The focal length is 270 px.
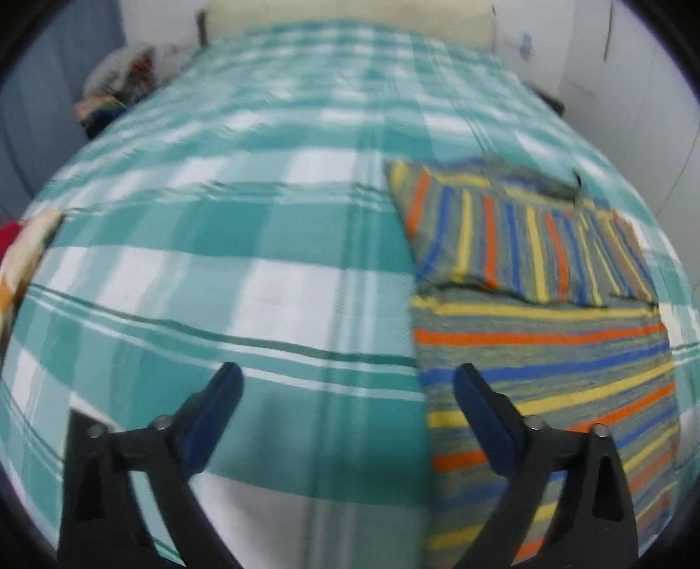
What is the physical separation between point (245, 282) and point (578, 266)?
32.0 centimetres

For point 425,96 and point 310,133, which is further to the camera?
point 425,96

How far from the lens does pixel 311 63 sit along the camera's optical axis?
2.458 feet

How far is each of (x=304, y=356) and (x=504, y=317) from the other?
14.8 centimetres

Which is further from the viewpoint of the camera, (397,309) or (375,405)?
(397,309)

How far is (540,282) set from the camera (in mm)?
195

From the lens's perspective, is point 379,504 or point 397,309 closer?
point 379,504

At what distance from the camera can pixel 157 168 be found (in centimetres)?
31.8

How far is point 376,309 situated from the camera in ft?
0.619

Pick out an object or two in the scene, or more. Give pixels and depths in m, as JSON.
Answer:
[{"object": "teal checked bedspread", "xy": [244, 263], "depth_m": 0.208}, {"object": "striped sweater", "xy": [538, 333], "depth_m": 0.170}]

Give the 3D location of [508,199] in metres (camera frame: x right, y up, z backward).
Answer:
(0.184, 0.102, -0.255)

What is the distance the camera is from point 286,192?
10.08 inches

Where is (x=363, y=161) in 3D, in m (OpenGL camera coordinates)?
(0.020, 0.146, -0.285)

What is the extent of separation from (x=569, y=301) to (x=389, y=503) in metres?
0.221

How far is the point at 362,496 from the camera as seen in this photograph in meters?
0.119

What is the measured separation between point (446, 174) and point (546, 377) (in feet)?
0.768

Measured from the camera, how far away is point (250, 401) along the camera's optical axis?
0.495ft

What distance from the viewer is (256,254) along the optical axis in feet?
0.700
